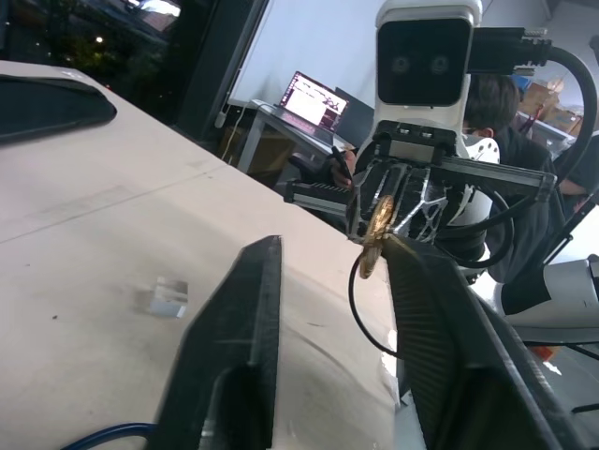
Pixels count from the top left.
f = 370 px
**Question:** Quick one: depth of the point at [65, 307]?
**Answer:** about 287 mm

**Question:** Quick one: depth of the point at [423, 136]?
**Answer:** about 165 mm

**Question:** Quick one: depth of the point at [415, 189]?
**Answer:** about 141 mm

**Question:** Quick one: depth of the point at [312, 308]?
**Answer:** about 447 mm

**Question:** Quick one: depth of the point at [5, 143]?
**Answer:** about 426 mm

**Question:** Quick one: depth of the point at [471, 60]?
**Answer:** about 165 mm

